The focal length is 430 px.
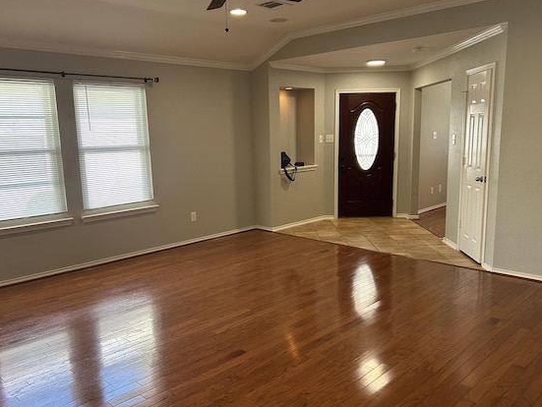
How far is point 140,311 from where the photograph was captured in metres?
3.68

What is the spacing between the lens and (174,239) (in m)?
5.82

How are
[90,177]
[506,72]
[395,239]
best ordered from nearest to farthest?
[506,72] → [90,177] → [395,239]

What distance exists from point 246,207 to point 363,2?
3.41m

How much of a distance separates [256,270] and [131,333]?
1722 mm

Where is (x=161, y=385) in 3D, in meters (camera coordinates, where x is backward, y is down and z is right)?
(-2.55, 1.08, -0.65)

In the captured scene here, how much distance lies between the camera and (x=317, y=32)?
535 centimetres

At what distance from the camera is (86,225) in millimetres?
4949

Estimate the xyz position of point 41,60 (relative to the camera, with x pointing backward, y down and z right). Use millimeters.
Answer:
(-4472, -1468, -2352)

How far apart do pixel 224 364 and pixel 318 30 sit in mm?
4115

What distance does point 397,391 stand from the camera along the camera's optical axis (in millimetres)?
2413

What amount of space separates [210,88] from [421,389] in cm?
473

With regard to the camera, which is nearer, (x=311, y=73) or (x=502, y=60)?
(x=502, y=60)

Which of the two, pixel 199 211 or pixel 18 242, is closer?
pixel 18 242

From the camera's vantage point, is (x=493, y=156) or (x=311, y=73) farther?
(x=311, y=73)

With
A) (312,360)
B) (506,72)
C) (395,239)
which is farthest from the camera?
(395,239)

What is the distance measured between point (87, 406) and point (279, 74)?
5.04 m

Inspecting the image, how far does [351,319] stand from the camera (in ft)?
11.1

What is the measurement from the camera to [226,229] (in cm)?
644

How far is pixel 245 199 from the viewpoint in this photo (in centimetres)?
663

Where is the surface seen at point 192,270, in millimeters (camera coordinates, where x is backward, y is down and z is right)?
(-4772, 744, -868)

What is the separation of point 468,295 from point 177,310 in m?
2.54

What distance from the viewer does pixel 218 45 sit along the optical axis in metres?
5.51
